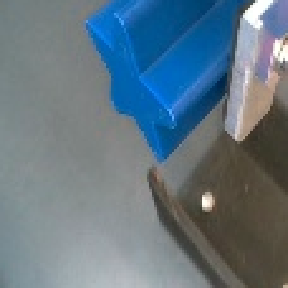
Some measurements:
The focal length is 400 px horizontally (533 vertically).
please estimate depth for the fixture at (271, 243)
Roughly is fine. ~284mm.
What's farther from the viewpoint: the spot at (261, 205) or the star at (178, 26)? The spot at (261, 205).
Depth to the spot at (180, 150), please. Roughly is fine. ~326mm.
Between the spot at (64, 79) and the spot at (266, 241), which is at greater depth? The spot at (64, 79).
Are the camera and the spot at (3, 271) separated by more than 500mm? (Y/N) N.
